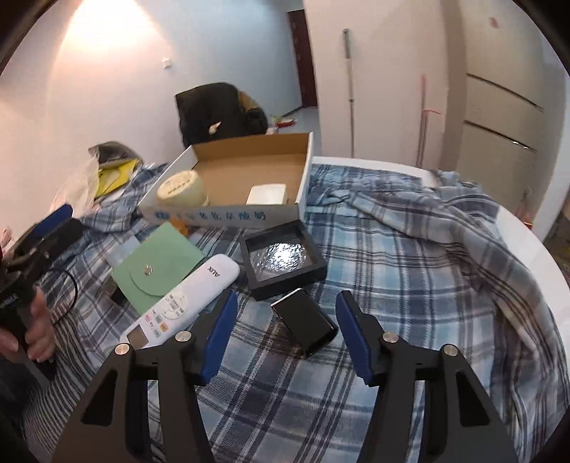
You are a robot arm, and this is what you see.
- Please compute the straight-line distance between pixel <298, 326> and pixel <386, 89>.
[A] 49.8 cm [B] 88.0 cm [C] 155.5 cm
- C
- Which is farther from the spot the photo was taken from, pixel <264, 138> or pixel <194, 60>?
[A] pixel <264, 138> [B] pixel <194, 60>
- B
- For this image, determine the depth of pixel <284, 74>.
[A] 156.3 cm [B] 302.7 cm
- B
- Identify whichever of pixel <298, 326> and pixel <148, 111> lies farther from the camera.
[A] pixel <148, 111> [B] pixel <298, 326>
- A
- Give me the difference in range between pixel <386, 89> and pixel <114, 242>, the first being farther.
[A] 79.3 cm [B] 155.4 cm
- A
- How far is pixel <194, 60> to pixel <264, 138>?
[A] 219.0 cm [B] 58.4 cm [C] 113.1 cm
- A
